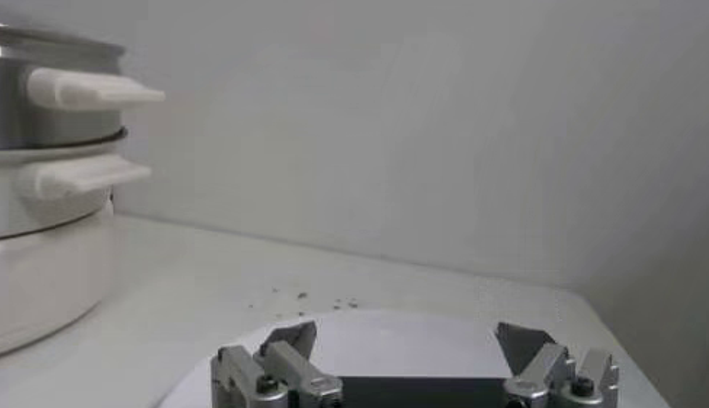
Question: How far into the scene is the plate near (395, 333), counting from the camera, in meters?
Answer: 0.415 m from the camera.

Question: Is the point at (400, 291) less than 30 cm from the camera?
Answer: No

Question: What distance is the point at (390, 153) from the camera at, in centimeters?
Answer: Close to 60.9 cm.

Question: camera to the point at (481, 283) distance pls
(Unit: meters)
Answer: 0.599 m.

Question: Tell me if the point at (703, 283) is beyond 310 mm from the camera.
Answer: Yes

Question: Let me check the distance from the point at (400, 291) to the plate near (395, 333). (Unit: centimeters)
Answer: It's about 13.0 cm.

